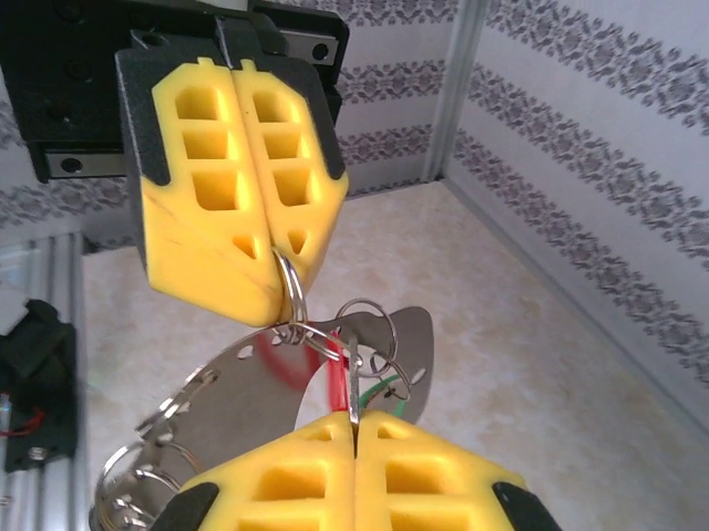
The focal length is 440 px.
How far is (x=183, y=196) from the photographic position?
95 millimetres

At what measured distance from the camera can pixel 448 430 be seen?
21.57 inches

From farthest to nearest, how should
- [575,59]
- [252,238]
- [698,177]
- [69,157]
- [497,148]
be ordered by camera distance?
[497,148]
[575,59]
[698,177]
[69,157]
[252,238]

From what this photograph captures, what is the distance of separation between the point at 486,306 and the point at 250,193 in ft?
2.138

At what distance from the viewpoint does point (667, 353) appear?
616mm

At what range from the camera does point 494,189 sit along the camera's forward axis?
0.869 m

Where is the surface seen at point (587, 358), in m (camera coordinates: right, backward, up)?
(0.345, -0.642, -0.132)

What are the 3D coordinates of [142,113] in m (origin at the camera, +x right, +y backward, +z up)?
(-0.048, -0.098, 0.036)

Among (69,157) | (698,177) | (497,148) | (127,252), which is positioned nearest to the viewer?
(69,157)

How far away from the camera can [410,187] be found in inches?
36.76

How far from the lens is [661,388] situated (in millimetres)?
616

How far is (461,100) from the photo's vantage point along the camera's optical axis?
885mm

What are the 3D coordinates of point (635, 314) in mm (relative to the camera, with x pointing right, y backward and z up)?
(422, -650, -67)

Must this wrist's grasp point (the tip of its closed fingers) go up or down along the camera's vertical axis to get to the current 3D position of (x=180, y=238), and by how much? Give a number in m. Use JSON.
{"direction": "up", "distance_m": 0.042}

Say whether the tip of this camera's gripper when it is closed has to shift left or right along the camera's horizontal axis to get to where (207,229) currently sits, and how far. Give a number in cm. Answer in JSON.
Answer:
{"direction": "left", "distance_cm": 3.3}

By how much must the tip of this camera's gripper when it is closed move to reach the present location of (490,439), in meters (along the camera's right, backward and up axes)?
(0.169, -0.450, -0.178)

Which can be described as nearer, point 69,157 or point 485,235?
point 69,157

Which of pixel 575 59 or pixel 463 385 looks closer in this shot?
pixel 463 385

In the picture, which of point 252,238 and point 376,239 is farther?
point 376,239

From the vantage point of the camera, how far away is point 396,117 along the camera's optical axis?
884 mm

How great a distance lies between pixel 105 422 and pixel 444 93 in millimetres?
813

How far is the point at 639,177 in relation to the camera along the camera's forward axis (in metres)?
0.597

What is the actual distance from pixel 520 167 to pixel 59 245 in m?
0.819

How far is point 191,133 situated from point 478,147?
2.828ft

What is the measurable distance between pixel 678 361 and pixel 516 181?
38.8 cm

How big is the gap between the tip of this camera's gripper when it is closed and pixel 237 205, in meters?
0.060

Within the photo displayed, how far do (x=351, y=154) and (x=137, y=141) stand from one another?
0.830 m
